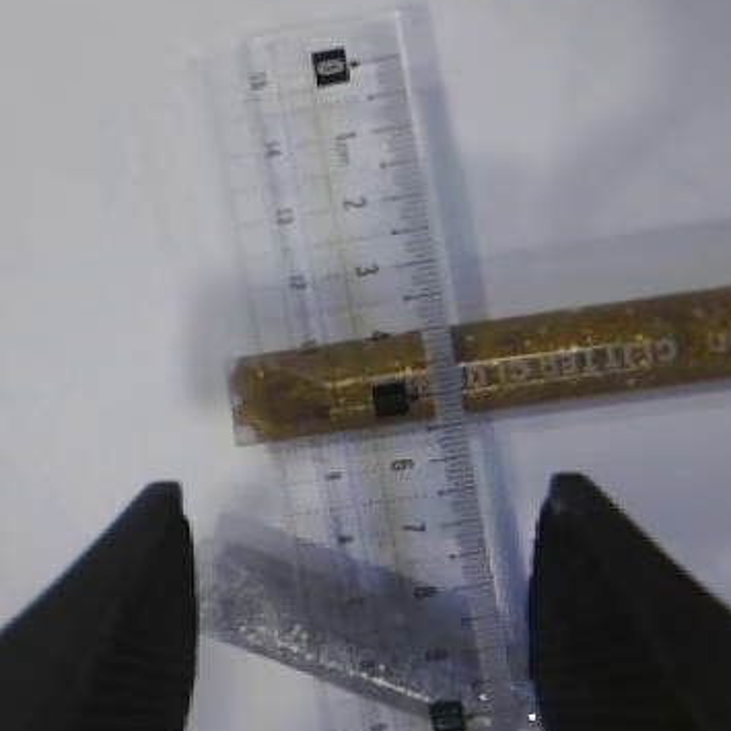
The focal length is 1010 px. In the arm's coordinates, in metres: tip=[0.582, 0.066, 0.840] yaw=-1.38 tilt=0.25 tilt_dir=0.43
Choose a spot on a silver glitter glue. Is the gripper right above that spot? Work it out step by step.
Silver glitter glue: pixel (332, 612)
Spot straight below the gripper: (364, 423)
Error right in the picture ≈ -0.006 m
Error up in the picture ≈ -0.031 m
Picture right, in the arm's axes = (cos(yaw), sin(yaw)) = (cos(-1.38), sin(-1.38)) = (0.190, -0.982)
Picture up, in the arm's axes = (-sin(yaw), cos(yaw)) = (0.982, 0.190)
Move = error right · picture right + error up · picture up = -0.006 · (0.190, -0.982) + (-0.031) · (0.982, 0.190) = (-0.032, 0.000) m
New position = tip + move = (0.582, 0.066) + (-0.032, 0.000) = (0.550, 0.066) m
Distance to move = √((-0.032)² + 0.000²) = 0.032 m
Lined up (within 0.02 m)? 0.032 ≥ 0.02, so no
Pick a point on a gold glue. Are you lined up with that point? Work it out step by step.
Gold glue: pixel (569, 357)
Spot straight below the gripper: (364, 423)
Error right in the picture ≈ 0.031 m
Error up in the picture ≈ 0.010 m
Picture right, in the arm's axes = (cos(yaw), sin(yaw)) = (cos(-1.38), sin(-1.38)) = (0.190, -0.982)
Picture up, in the arm's axes = (-sin(yaw), cos(yaw)) = (0.982, 0.190)
Move = error right · picture right + error up · picture up = 0.031 · (0.190, -0.982) + 0.010 · (0.982, 0.190) = (0.016, -0.029) m
New position = tip + move = (0.582, 0.066) + (0.016, -0.029) = (0.598, 0.037) m
Distance to move = √(0.016² + (-0.029)²) = 0.033 m
Lined up (within 0.02 m)? 0.033 ≥ 0.02, so no
